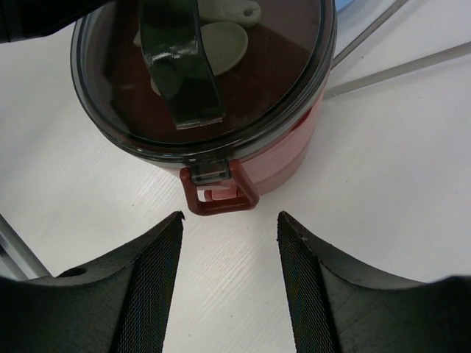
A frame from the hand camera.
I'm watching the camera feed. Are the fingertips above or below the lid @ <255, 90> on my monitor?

Below

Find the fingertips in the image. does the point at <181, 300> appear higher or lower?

Lower

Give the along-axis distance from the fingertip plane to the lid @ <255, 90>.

42 millimeters

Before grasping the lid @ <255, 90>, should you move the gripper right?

Yes

